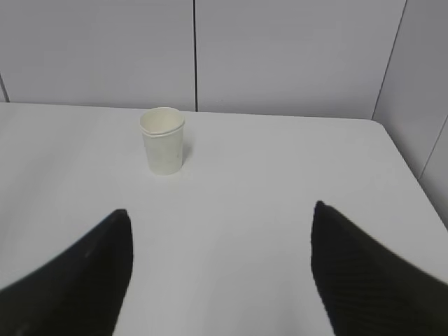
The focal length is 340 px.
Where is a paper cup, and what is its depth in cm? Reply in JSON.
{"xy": [162, 124], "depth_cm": 55.4}
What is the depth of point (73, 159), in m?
0.576
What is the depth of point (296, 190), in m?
0.525
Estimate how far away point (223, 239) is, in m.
0.444
